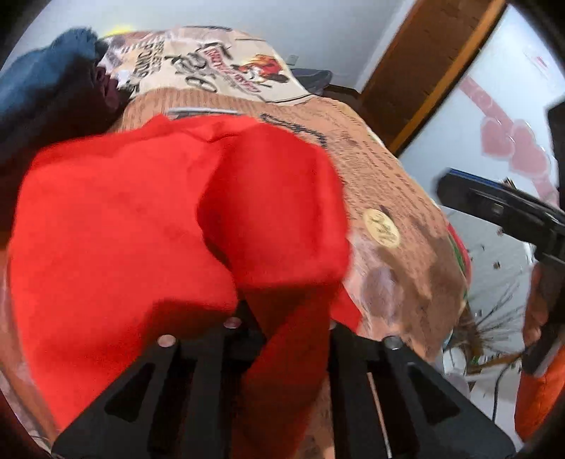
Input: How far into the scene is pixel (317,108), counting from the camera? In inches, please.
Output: 14.1in
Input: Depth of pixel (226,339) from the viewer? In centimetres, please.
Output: 6.9cm
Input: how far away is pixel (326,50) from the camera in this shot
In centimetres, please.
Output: 130.6cm
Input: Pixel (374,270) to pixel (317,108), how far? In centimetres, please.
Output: 32.2cm
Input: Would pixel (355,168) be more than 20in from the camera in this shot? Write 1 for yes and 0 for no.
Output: 0
